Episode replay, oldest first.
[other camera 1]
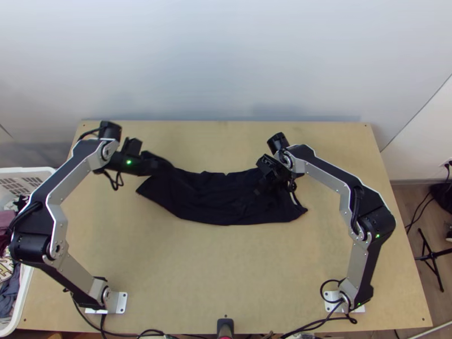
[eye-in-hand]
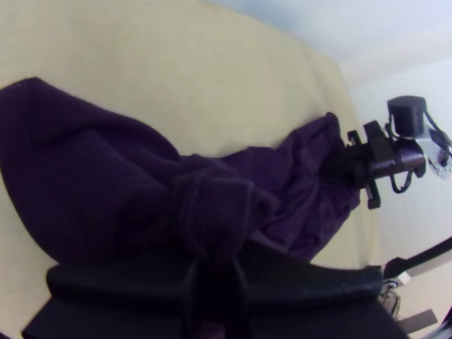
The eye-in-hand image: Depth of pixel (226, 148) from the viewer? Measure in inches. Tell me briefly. Somewhere near 10.6 in.
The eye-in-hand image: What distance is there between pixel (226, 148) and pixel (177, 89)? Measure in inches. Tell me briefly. Around 3.4 in.
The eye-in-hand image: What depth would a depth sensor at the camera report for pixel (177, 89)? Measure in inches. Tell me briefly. Approximately 9.3 in.
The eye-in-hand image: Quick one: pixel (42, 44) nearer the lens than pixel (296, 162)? Yes
